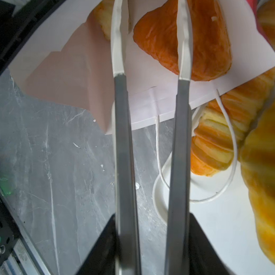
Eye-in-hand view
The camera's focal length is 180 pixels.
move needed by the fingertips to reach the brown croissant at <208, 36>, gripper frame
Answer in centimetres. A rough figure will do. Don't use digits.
Right: five centimetres, up: eight centimetres, forward: eleven centimetres
